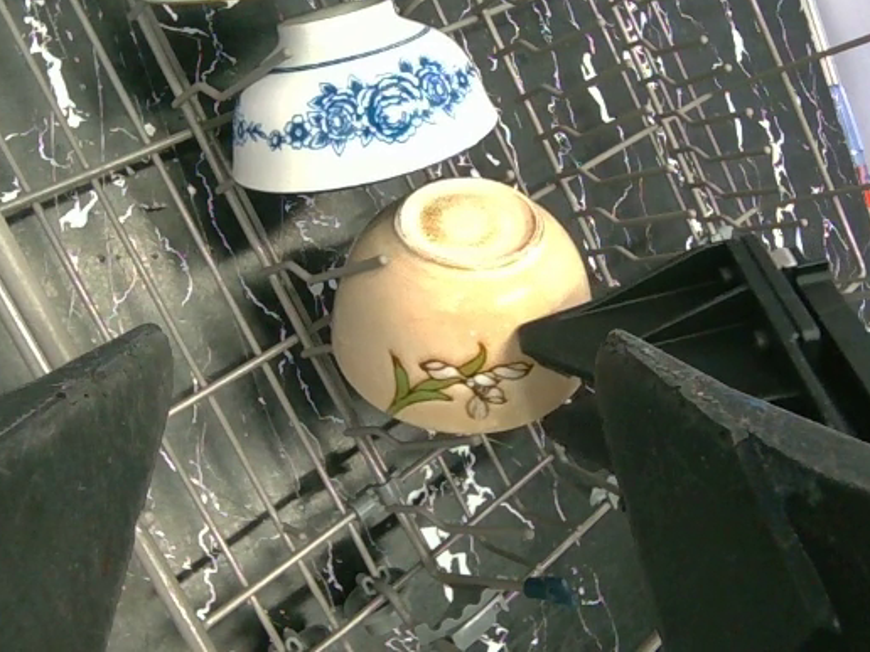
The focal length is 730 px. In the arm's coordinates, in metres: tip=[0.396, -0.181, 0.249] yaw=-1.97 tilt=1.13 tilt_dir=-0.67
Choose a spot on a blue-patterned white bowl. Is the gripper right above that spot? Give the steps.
Blue-patterned white bowl: pixel (373, 105)
Going straight down, the gripper lands at: (148, 366)
Gap right in the picture ≈ 0.047 m
Gap up in the picture ≈ 0.094 m
Picture right, in the arm's axes = (cos(yaw), sin(yaw)) = (cos(-1.97), sin(-1.97)) = (-0.389, -0.921)
Picture up, in the arm's axes = (-sin(yaw), cos(yaw)) = (0.921, -0.389)
Move = gap right × picture right + gap up × picture up = 0.047 × (-0.389, -0.921) + 0.094 × (0.921, -0.389) = (0.068, -0.080) m
New position = tip + move = (0.396, -0.181) + (0.068, -0.080) = (0.464, -0.261) m
Distance to move = √(0.068² + (-0.080)²) = 0.105 m
Lined up (within 0.02 m)? 0.105 ≥ 0.02, so no
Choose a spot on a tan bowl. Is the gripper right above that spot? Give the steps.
Tan bowl: pixel (483, 272)
Going straight down, the gripper lands at: (148, 366)
Gap right in the picture ≈ 0.095 m
Gap up in the picture ≈ 0.035 m
Picture right, in the arm's axes = (cos(yaw), sin(yaw)) = (cos(-1.97), sin(-1.97)) = (-0.389, -0.921)
Picture up, in the arm's axes = (-sin(yaw), cos(yaw)) = (0.921, -0.389)
Move = gap right × picture right + gap up × picture up = 0.095 × (-0.389, -0.921) + 0.035 × (0.921, -0.389) = (-0.005, -0.101) m
New position = tip + move = (0.396, -0.181) + (-0.005, -0.101) = (0.391, -0.282) m
Distance to move = √((-0.005)² + (-0.101)²) = 0.101 m
Lined up (within 0.02 m)? 0.101 ≥ 0.02, so no
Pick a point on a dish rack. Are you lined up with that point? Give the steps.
Dish rack: pixel (339, 529)
Going straight down, the gripper lands at: (148, 366)
Gap right in the picture ≈ 0.101 m
Gap up in the picture ≈ -0.083 m
Picture right, in the arm's axes = (cos(yaw), sin(yaw)) = (cos(-1.97), sin(-1.97)) = (-0.389, -0.921)
Picture up, in the arm's axes = (-sin(yaw), cos(yaw)) = (0.921, -0.389)
Move = gap right × picture right + gap up × picture up = 0.101 × (-0.389, -0.921) + (-0.083) × (0.921, -0.389) = (-0.116, -0.061) m
New position = tip + move = (0.396, -0.181) + (-0.116, -0.061) = (0.280, -0.242) m
Distance to move = √((-0.116)² + (-0.061)²) = 0.131 m
Lined up (within 0.02 m)? 0.131 ≥ 0.02, so no
